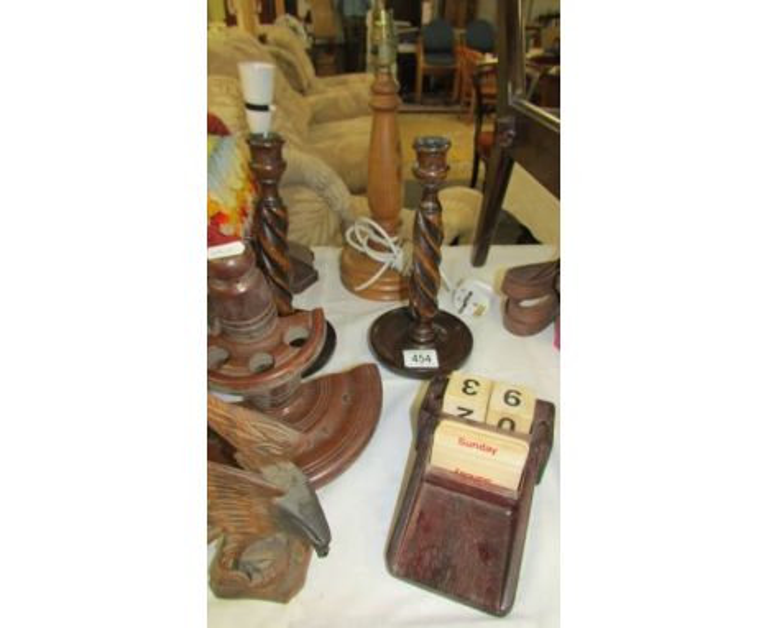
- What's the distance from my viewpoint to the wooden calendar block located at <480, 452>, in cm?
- 57.5 cm
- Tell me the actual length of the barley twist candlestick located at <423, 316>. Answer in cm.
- 28.9 cm
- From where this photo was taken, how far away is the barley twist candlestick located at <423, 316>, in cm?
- 78.3 cm
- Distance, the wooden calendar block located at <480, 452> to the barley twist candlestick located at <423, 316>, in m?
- 0.243 m
